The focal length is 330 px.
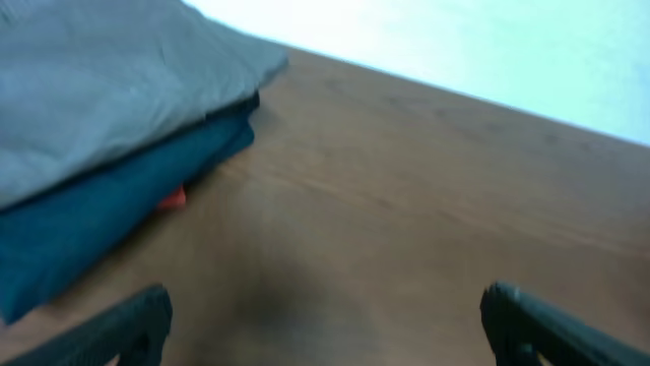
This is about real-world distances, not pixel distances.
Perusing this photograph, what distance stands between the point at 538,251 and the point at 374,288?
24.0 centimetres

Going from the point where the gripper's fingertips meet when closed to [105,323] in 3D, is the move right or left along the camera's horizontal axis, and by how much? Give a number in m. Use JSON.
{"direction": "left", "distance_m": 0.046}

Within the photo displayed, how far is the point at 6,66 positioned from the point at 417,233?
37.4 centimetres

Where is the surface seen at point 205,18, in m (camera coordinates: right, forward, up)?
(-0.111, 0.297, 0.149)

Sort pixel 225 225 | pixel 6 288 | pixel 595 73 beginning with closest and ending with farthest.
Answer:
pixel 6 288
pixel 225 225
pixel 595 73

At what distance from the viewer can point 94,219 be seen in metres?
0.216

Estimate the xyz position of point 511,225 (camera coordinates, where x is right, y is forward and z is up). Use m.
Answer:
(0.241, 0.430, -0.055)

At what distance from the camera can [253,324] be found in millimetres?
264

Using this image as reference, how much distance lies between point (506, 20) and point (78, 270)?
2.177ft

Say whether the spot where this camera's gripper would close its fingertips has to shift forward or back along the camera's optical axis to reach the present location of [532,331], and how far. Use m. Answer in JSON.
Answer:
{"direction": "back", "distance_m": 0.024}

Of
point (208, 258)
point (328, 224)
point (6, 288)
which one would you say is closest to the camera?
point (6, 288)

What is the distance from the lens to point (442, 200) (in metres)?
0.427

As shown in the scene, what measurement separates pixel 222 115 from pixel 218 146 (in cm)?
2.9

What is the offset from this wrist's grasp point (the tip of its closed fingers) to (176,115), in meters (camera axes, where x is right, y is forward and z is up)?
(-0.109, 0.143, 0.083)

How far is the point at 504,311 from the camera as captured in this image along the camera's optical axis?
0.271ft

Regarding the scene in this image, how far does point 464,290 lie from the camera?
0.342 meters

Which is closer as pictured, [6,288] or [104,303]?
[6,288]

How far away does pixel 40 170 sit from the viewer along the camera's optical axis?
0.188 meters

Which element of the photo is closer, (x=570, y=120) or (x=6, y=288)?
(x=6, y=288)

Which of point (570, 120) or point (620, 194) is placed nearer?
point (620, 194)

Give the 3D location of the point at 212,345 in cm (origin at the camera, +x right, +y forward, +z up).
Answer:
(-8.6, 24.6, -12.1)

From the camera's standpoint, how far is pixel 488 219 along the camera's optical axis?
0.426 m

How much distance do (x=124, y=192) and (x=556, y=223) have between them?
0.520 m

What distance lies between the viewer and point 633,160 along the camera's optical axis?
667mm

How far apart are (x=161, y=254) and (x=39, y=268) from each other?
0.095 metres

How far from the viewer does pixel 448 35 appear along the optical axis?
57.3 centimetres

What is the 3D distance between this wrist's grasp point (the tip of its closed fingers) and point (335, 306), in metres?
0.211
